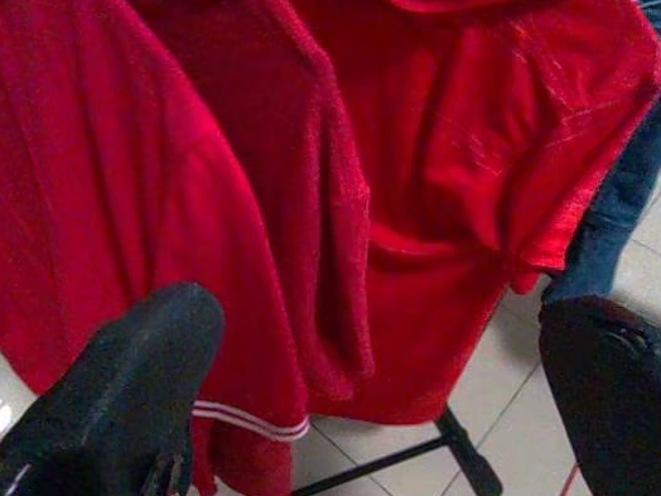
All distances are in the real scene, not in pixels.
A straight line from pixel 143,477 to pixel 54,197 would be 26 centimetres long.
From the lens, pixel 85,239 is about 30 centimetres away.
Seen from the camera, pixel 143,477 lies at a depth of 7 centimetres.
